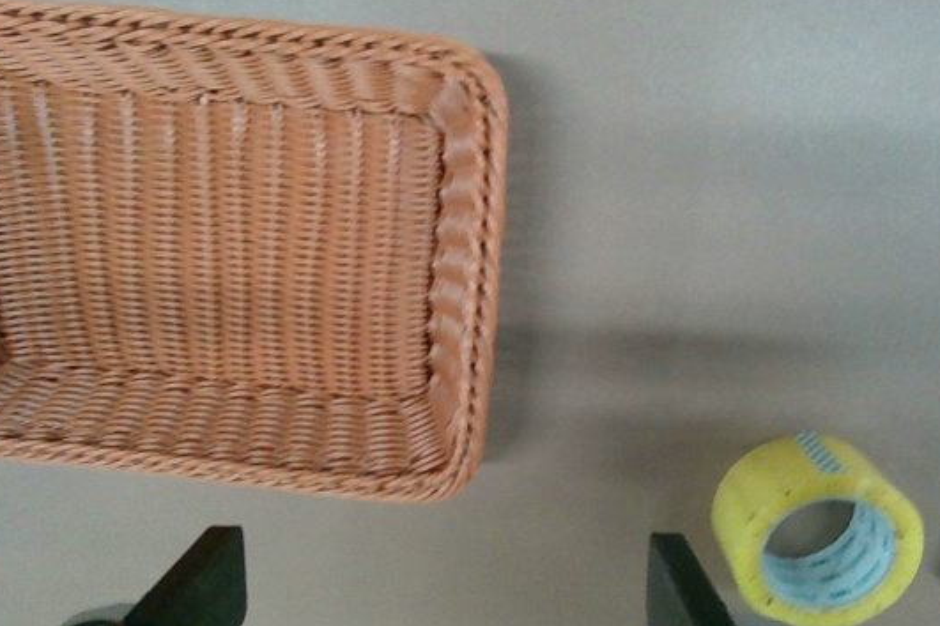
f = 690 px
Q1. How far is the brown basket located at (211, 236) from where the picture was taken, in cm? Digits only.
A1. 41

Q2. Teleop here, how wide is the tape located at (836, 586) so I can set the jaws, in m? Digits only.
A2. 0.12

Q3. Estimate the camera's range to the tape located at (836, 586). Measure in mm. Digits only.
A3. 431

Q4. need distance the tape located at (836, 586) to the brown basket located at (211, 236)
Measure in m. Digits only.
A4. 0.44

